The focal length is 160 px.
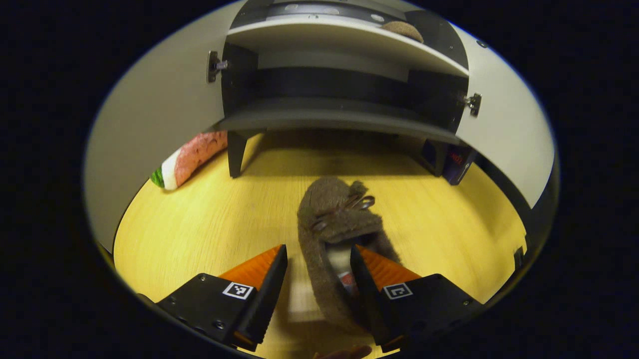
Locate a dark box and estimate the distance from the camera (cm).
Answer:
(452, 162), 29.1 cm

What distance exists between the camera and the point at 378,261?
0.110m

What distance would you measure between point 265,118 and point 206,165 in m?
0.235

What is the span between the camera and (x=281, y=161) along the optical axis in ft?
1.100

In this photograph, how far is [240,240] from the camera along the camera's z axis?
0.186 meters

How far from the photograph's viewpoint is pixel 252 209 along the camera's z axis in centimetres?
23.1

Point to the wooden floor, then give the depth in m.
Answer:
(209,224), 0.198 m

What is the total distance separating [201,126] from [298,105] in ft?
0.608

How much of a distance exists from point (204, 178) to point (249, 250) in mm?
216

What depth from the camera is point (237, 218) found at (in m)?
0.215

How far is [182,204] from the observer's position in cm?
21.9

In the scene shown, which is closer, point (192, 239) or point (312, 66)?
point (192, 239)

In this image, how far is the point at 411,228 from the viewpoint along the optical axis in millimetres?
215

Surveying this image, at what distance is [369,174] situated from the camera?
31.9 cm

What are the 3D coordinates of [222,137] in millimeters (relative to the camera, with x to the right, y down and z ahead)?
(-238, -125, 331)

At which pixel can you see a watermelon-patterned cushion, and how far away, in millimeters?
(187, 159), 246 millimeters

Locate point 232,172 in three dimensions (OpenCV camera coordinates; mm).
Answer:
(-166, -21, 278)

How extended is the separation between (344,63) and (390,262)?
50.6cm

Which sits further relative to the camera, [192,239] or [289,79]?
[289,79]

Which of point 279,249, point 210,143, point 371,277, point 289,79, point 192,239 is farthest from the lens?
point 289,79
